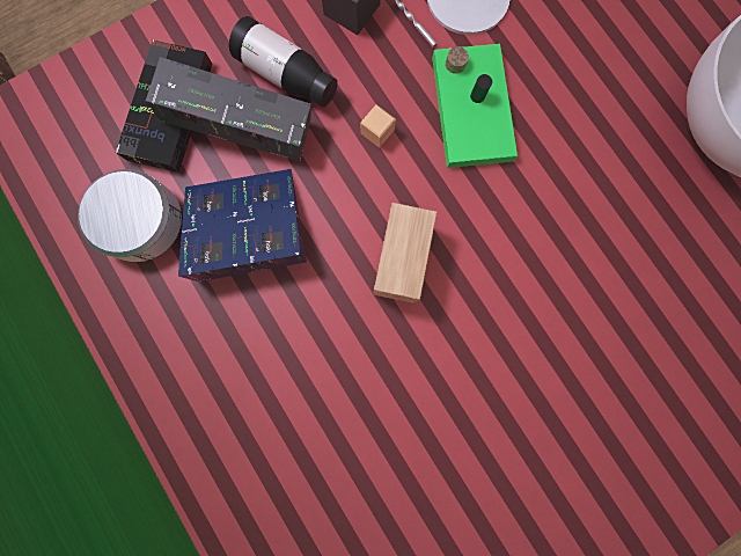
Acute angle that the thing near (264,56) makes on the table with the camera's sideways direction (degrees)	34
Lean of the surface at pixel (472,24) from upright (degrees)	90
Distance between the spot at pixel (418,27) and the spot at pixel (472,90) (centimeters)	10
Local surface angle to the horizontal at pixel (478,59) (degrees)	0
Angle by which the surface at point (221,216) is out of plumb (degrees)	67
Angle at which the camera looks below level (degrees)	83
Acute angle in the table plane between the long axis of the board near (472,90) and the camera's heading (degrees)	10
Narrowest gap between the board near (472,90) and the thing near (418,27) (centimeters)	1
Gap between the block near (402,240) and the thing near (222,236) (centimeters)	7
